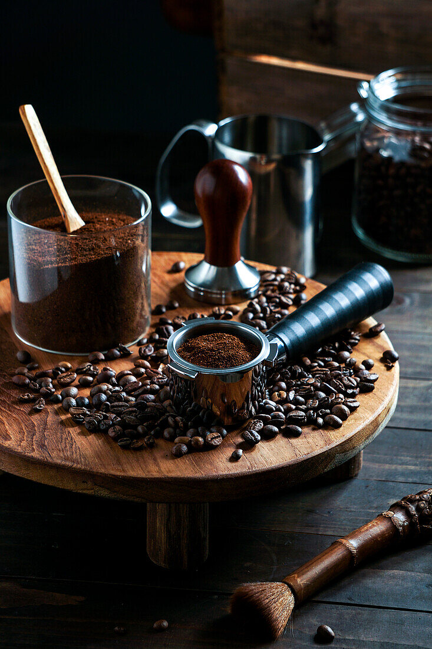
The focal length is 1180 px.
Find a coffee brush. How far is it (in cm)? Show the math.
Location: (332, 564)
Endpoints: (243, 618), (431, 504)
Span in the image = sqrt((431 - 243)^2 + (618 - 504)^2) = 220 px
Actual span: about 14.1 cm
Depth = focal length * actual span / span in the image = 1180 * 14.1 / 220 = 75.6 cm
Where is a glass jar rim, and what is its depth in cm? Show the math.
Location: (87, 233)
Endpoints: (6, 207), (150, 205)
Span in the image = sqrt((150 - 6)^2 + (207 - 205)^2) = 144 px
Actual span: about 9.9 cm
Depth = focal length * actual span / span in the image = 1180 * 9.9 / 144 = 81.1 cm
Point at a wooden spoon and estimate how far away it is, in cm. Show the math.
Location: (49, 169)
Endpoints: (25, 105), (75, 228)
Span in the image = sqrt((75 - 25)^2 + (228 - 105)^2) = 133 px
Actual span: about 9.2 cm
Depth = focal length * actual span / span in the image = 1180 * 9.2 / 133 = 81.6 cm
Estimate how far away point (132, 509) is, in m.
0.840
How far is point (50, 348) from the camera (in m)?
0.821
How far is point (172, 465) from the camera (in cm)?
71.7
